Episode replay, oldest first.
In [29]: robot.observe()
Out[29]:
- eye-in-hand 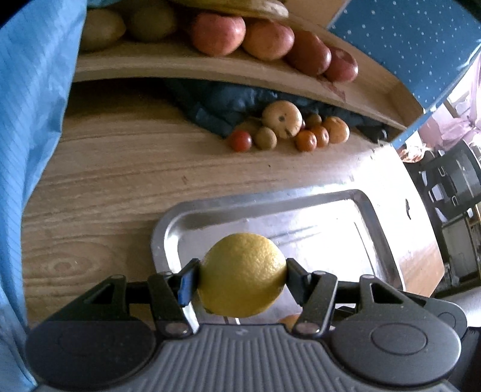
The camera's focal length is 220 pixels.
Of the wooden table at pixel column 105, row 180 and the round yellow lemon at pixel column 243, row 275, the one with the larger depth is the wooden table.
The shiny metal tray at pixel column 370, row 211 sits 291 millimeters from the camera.
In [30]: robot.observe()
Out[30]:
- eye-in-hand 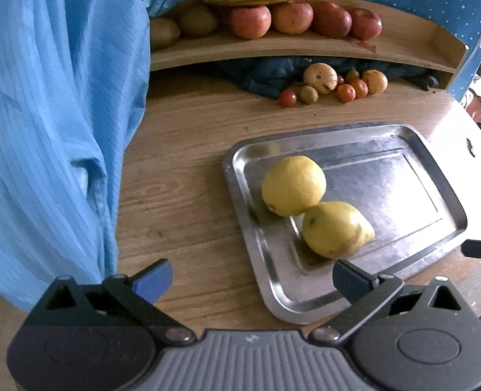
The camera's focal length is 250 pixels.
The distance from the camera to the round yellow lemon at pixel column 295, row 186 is 220 millimeters.
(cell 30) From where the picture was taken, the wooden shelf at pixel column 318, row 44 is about 320 millimeters away.
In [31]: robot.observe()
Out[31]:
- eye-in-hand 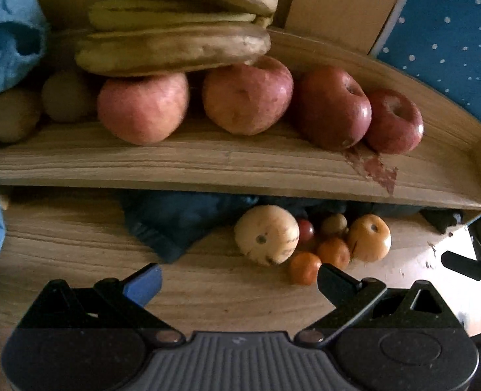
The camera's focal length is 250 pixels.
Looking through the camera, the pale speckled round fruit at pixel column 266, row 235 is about 178 millimeters away.
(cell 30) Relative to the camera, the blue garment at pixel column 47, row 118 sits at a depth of 125 millimeters.
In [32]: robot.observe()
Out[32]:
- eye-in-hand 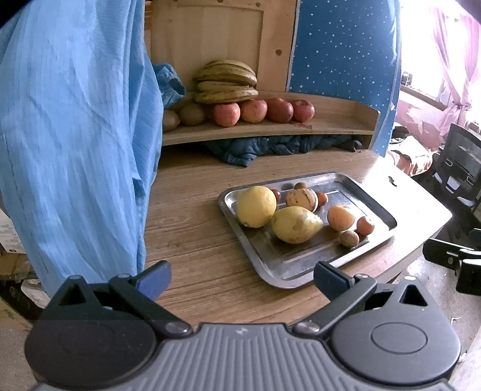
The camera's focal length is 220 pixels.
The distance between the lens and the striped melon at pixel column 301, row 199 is 328 millimeters.
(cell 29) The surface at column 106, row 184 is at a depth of 175 millimeters.
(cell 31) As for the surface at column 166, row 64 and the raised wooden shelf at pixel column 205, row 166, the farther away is the raised wooden shelf at pixel column 205, row 166.
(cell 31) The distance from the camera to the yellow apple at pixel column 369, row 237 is 199 millimeters.
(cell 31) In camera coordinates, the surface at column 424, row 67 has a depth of 181 millimeters.
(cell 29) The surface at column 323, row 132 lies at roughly 289 millimeters from the camera.
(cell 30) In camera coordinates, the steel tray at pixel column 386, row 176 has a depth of 284 millimeters.
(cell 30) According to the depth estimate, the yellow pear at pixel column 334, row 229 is 201 millimeters from the camera.
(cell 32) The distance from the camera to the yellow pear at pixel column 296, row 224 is 275 millimeters.
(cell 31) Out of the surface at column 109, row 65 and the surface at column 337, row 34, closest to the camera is the surface at column 109, row 65.
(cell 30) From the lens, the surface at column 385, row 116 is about 341 millimeters away.
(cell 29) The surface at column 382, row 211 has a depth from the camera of 324 millimeters.
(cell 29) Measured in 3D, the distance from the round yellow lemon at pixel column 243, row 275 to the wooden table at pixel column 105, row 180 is 153 millimeters.
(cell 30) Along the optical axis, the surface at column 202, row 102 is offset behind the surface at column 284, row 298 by 126 millimeters.
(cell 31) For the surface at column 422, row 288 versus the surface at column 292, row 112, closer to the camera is the surface at column 422, row 288.
